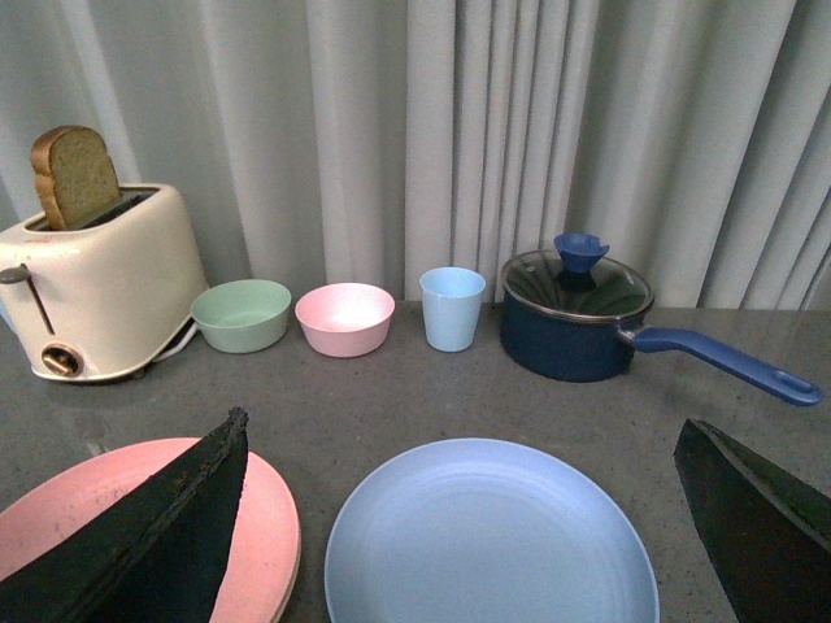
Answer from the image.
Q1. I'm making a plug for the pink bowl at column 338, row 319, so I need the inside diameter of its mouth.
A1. 10.9 centimeters.

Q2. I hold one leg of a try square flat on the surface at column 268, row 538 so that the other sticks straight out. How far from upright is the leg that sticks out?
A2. 24 degrees.

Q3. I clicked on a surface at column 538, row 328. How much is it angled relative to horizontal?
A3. 84 degrees.

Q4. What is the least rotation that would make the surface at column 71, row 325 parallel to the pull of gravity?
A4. 2 degrees.

